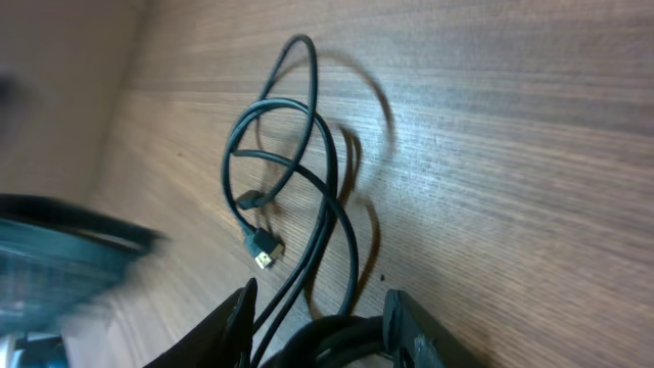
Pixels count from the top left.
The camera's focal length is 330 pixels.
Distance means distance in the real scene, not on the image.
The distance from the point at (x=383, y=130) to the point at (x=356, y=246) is 8 cm.
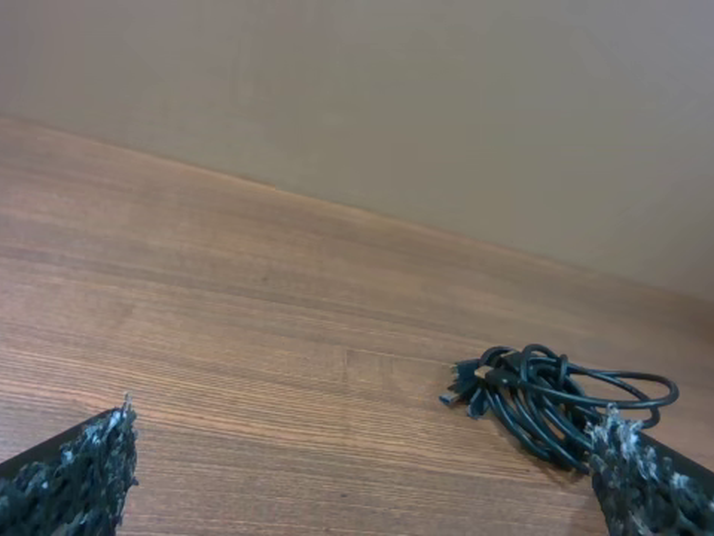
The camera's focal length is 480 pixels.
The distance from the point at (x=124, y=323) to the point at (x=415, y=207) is 40 cm.
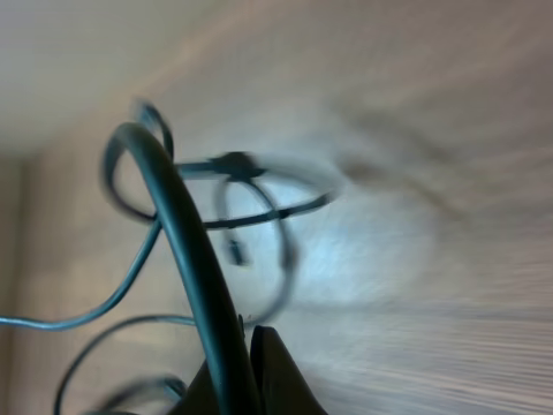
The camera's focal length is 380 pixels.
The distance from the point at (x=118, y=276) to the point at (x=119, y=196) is 11 cm.
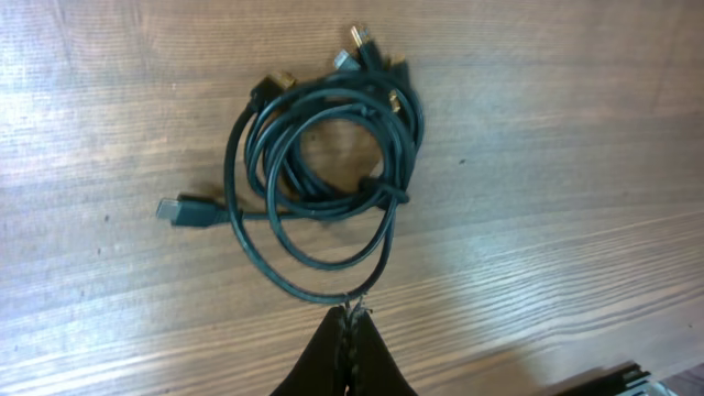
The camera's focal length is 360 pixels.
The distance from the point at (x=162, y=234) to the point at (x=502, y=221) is 28 cm.
